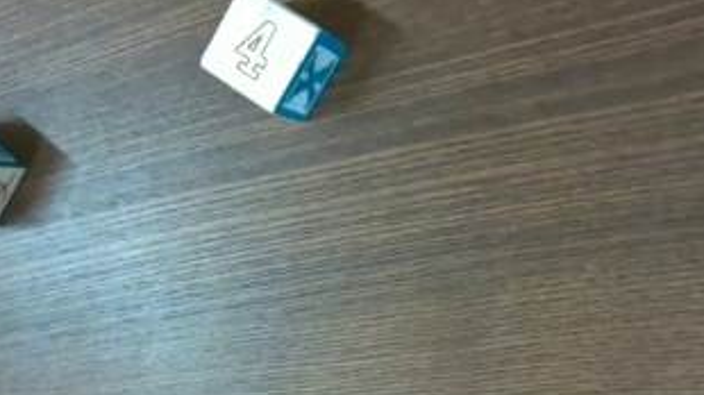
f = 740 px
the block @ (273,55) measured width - 4 centimeters
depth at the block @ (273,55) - 23 centimeters
